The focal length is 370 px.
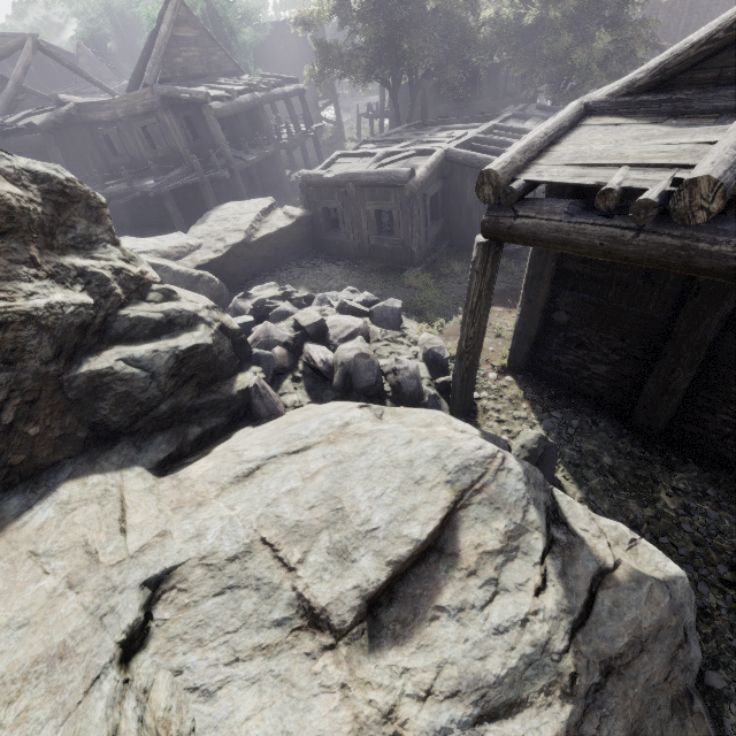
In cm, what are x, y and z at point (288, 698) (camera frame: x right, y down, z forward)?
(-70, 291, 324)

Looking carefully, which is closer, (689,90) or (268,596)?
(268,596)

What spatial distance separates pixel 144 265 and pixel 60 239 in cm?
162

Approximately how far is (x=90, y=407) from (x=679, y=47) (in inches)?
352

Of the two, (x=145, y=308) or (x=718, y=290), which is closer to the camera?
(x=718, y=290)

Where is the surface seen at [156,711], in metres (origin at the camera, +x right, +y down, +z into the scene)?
(-1.77, 2.89, 3.09)

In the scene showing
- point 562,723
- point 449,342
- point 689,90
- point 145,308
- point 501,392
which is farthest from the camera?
point 449,342

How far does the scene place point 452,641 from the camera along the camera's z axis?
3.57 m

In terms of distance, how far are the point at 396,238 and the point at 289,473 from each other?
9.81 m

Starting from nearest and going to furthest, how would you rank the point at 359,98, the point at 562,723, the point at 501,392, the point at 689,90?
the point at 562,723, the point at 689,90, the point at 501,392, the point at 359,98

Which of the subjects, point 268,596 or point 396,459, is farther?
point 396,459

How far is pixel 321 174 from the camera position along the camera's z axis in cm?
1293

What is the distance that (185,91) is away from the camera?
1535 centimetres

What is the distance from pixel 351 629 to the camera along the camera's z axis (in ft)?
11.6

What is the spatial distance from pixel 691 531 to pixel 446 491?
4.08 metres

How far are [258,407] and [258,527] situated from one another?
9.81 ft

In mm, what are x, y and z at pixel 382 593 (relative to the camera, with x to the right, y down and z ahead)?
(149, 2340, 3811)

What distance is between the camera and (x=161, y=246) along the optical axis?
1129 centimetres

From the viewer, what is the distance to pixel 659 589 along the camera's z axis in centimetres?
396

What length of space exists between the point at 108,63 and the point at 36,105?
18.3m

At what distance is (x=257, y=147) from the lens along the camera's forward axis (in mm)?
19891

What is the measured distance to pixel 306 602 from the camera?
371 centimetres

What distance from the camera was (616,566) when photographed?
409 centimetres
